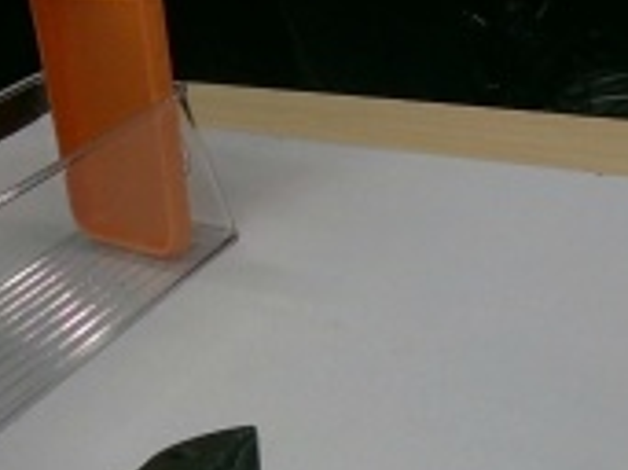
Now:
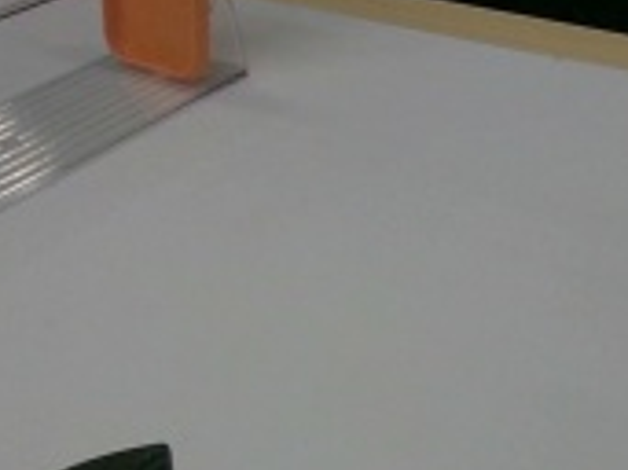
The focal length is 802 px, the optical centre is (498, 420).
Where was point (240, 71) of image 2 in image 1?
[229, 235]
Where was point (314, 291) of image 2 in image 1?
out of view
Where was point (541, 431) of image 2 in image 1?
out of view
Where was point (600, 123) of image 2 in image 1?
out of view
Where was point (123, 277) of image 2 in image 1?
out of view
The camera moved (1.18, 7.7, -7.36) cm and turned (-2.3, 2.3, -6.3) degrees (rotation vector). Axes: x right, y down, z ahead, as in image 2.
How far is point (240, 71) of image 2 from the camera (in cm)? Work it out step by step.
In image 1: (229, 235)
Lens distortion: small
Corrected for the turn = (229, 235) rotated by (2.3, -2.3, 6.3) degrees = (214, 167)
Shift in y = 167 − 71 = 96 px
Pixels from centre = 167 − 420 = -253 px
Depth = (focal length × move down − pixels from centre × move ahead) / shift = (802 × 7.7 − (-253) × (-7.36)) / 96 = (6175.4 − 1862.08) / 96 = 4313.32 / 96 = 44.9 cm
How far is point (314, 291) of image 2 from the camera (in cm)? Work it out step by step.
In image 1: out of view, so can't triangulate
Depth by eye ≈ 31.1 cm
